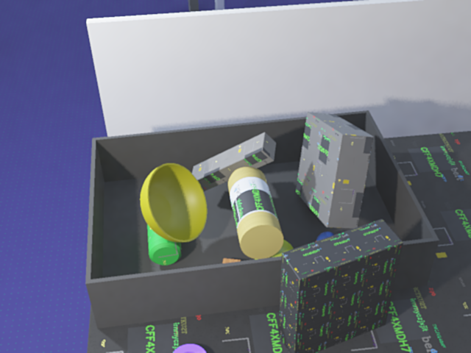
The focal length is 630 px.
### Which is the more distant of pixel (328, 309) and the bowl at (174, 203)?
the bowl at (174, 203)

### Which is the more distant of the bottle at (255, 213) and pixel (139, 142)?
pixel (139, 142)

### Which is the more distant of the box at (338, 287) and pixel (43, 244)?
pixel (43, 244)

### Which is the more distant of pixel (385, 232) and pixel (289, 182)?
pixel (289, 182)

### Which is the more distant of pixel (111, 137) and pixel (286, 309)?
pixel (111, 137)

